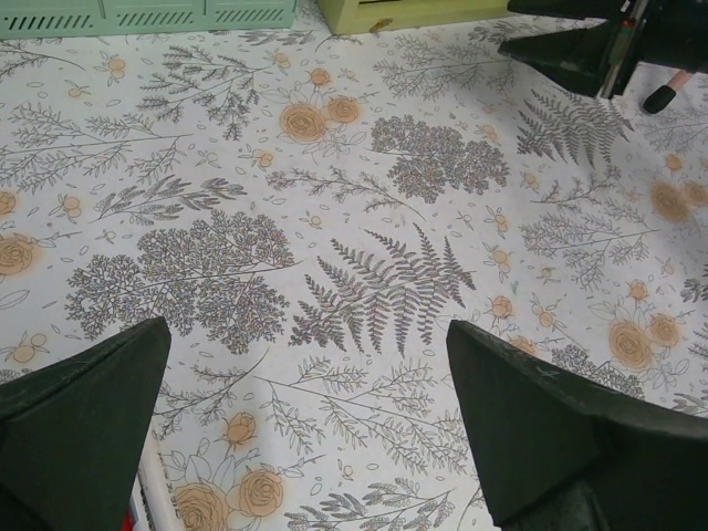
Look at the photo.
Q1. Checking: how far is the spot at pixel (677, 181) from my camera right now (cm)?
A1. approx. 50.7 cm

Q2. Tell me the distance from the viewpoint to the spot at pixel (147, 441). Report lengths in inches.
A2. approx. 10.2 in

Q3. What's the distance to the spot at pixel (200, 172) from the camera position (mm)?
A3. approx. 354 mm

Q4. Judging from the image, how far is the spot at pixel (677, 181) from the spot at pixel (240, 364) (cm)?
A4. approx. 47.2 cm

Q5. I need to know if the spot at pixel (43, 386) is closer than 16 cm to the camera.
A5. yep

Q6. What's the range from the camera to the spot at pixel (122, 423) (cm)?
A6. approx. 10.9 cm

